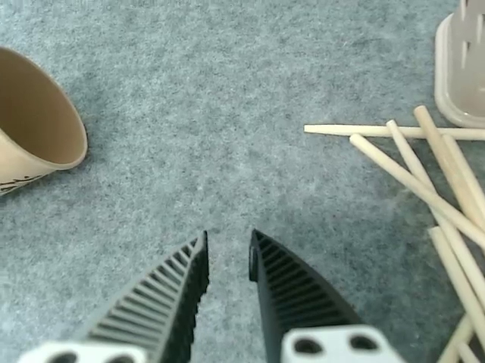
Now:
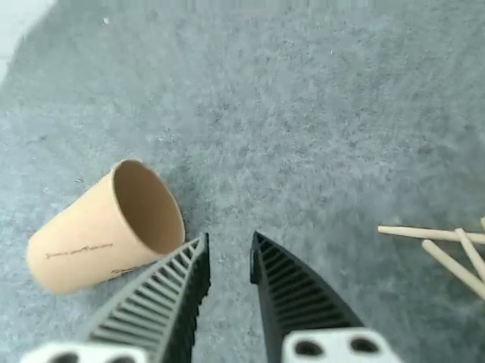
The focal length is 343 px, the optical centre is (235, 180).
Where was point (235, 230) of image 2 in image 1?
[146, 140]
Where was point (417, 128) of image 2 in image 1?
[354, 18]
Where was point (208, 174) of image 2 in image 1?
[117, 80]
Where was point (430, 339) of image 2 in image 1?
[356, 244]
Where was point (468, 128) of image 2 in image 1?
[407, 18]
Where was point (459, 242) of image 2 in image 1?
[391, 137]
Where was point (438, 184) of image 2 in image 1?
[372, 79]
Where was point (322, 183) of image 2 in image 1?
[246, 83]
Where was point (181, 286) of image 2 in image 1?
on the gripper
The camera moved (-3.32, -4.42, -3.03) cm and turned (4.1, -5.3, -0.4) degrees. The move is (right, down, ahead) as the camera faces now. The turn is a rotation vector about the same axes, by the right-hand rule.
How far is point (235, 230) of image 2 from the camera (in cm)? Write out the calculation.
Match in image 1: (146, 140)
Lens distortion: small
Corrected for the turn = (146, 140) rotated by (-4.1, 5.3, 0.4) degrees = (180, 165)
Shift in y = 165 − 230 = -65 px
Pixels from centre = 165 − 180 = -15 px
Depth = (focal length × move down − pixels from centre × move ahead) / shift = (343 × (-4.42) − (-15) × (-3.03)) / (-65) = (-1516.06 − 45.45) / (-65) = -1561.51 / (-65) = 24.0 cm
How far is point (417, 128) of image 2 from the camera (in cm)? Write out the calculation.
Match in image 1: (354, 18)
Lens distortion: small
Corrected for the turn = (354, 18) rotated by (-4.1, 5.3, 0.4) degrees = (388, 43)
Shift in y = 43 − 128 = -85 px
Pixels from centre = 43 − 180 = -137 px
Depth = (focal length × move down − pixels from centre × move ahead) / shift = (343 × (-4.42) − (-137) × (-3.03)) / (-85) = (-1516.06 − 415.11) / (-85) = -1931.17 / (-85) = 22.7 cm
